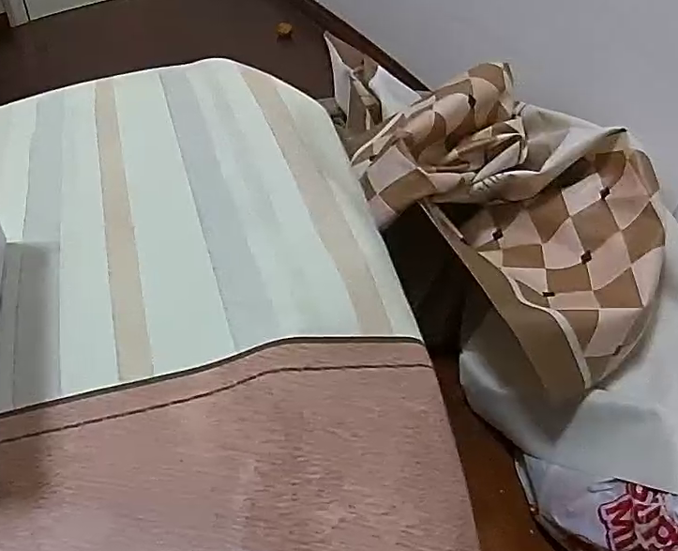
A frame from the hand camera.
Tell me how far into the scene the point at 538,313 sits, measured from the camera. I need it in cm.
Answer: about 50.7 centimetres
Identify the one closer to the camera: the point at 268,361 or the point at 398,176.
Answer: the point at 268,361
Can you measure the point at 432,155 to the point at 323,4, in cm?
Answer: about 123.1 centimetres
What's the distance from my viewpoint to the point at 432,155, in cm?
Answer: about 61.6 centimetres
How much farther off is the point at 323,4 than the point at 380,5, in cm?
Answer: about 32.3 centimetres
How far is the point at 175,278 from me, looking through this camera, in cm?
Answer: about 21.3 centimetres
